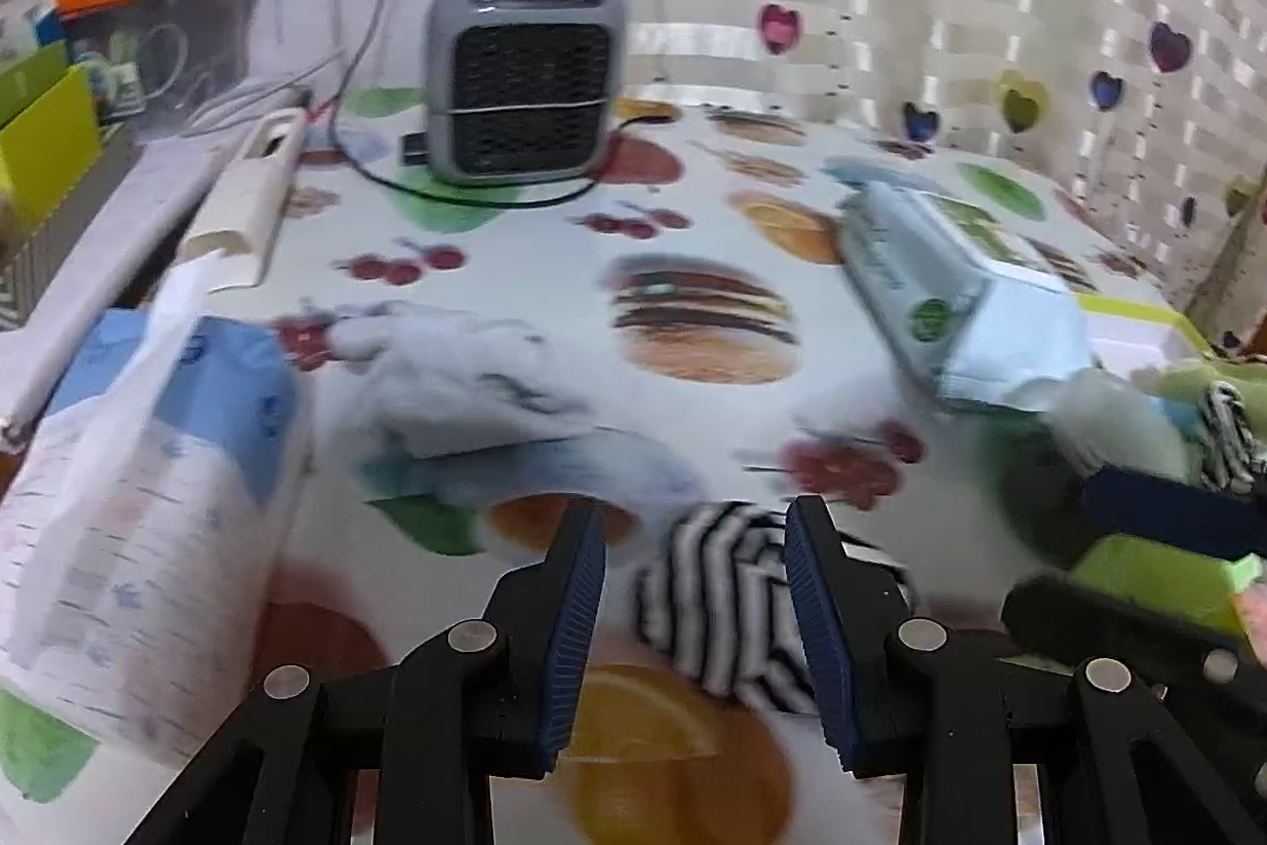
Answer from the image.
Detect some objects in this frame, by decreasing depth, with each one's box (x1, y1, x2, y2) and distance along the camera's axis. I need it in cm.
- yellow green box: [1077, 294, 1211, 376]; 37.1 cm
- white blue tissue pack: [839, 183, 1093, 410]; 26.7 cm
- black white striped cloth: [634, 501, 913, 714]; 18.3 cm

